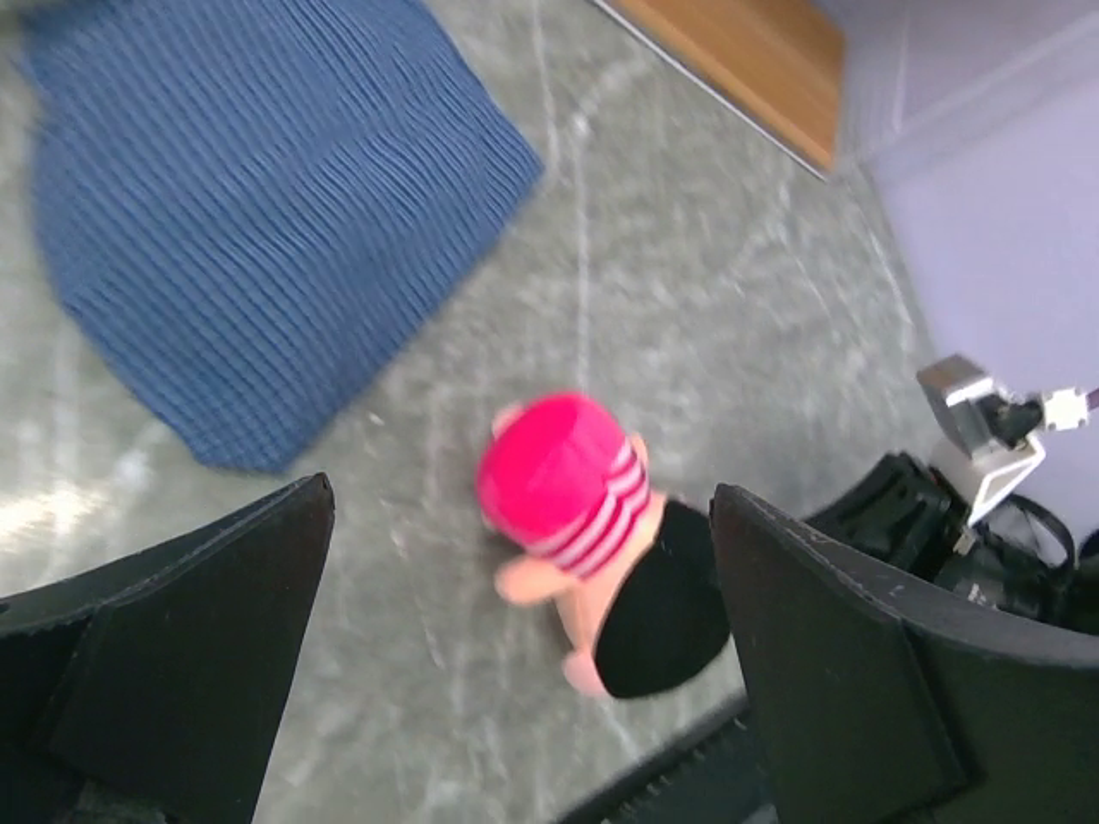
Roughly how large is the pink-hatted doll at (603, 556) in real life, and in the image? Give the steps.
Actual size ≈ 17.2 cm
Edges: (494, 419), (696, 673)
Size in the image = √((696 − 494)² + (673 − 419)²) = 325 px
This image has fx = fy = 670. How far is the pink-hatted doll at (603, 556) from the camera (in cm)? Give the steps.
Depth = focal length × actual size ÷ size in the image = 670 × 17.2 ÷ 325 = 35.5 cm
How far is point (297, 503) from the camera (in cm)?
13.0
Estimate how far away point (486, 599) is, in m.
0.395
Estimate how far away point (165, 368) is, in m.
0.316
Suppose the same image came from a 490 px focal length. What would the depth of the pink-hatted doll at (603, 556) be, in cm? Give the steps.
Depth = focal length × actual size ÷ size in the image = 490 × 17.2 ÷ 325 = 25.9 cm
